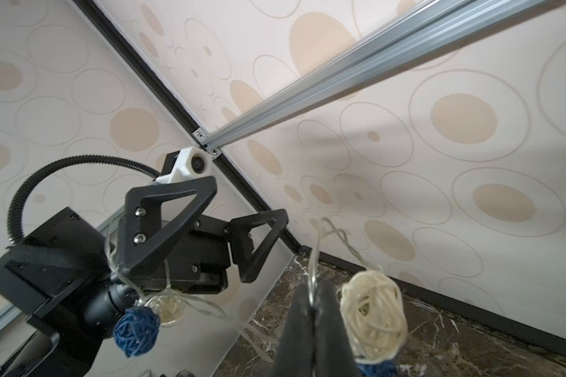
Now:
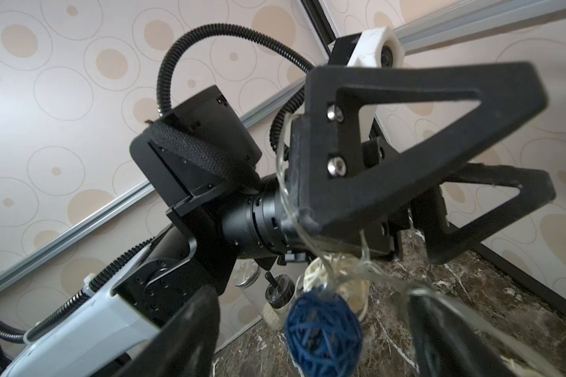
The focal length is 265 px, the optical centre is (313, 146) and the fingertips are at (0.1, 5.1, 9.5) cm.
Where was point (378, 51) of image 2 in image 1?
[188, 162]
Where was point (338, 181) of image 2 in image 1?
[139, 245]
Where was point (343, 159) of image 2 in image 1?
[144, 234]
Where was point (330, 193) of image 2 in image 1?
[134, 252]
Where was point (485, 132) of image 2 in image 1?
[196, 207]
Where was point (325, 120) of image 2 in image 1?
[134, 216]
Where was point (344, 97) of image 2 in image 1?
[148, 201]
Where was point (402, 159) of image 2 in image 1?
[168, 226]
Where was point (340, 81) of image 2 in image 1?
[143, 194]
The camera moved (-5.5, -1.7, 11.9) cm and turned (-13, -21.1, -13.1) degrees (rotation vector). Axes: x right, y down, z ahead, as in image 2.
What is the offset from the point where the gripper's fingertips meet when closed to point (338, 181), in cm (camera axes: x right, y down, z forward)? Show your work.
In image 1: (139, 245)
Lens distortion: small
With the camera's turn undone = (139, 245) rotated by (13, 21.1, 13.1) degrees = (251, 147)
Disparity in x = 251 − 338 = -87 px
Pixels from centre = 251 − 313 = -62 px
Depth = (focal length × move right − pixels from centre × move ahead) / disparity = (265 × (-5.5) − (-62) × 11.9) / (-87) = (-1457.5 − (-737.8)) / (-87) = -719.7 / (-87) = 8.3 cm
Right of the camera = (x − centre x) × depth / focal length = (338 − 313) × 8.3 / 265 = 0.8 cm
Down from the camera = (y − centre y) × depth / focal length = (181 − 146) × 8.3 / 265 = 1.1 cm
From the fingertips = (right, down, depth) − fingertips = (0.8, 1.1, 8.3) − (0.1, 5.1, 9.5) = (0.7, -4.0, -1.2) cm
Would the fingertips close on that exact spot? no
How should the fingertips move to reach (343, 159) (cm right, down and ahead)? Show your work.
In image 1: (144, 234)
Lens distortion: small
With the camera's turn undone = (144, 234) rotated by (13, 21.1, 13.1) degrees = (256, 140)
Disparity in x = 256 − 343 = -87 px
Pixels from centre = 256 − 313 = -57 px
Depth = (focal length × move right − pixels from centre × move ahead) / disparity = (265 × (-5.5) − (-57) × 11.9) / (-87) = (-1457.5 − (-678.3)) / (-87) = -779.2 / (-87) = 9.0 cm
Right of the camera = (x − centre x) × depth / focal length = (343 − 313) × 9.0 / 265 = 1.0 cm
Down from the camera = (y − centre y) × depth / focal length = (159 − 146) × 9.0 / 265 = 0.4 cm
From the fingertips = (right, down, depth) − fingertips = (1.0, 0.4, 9.0) − (0.1, 5.1, 9.5) = (0.9, -4.7, -0.5) cm
Would the fingertips close on that exact spot? no
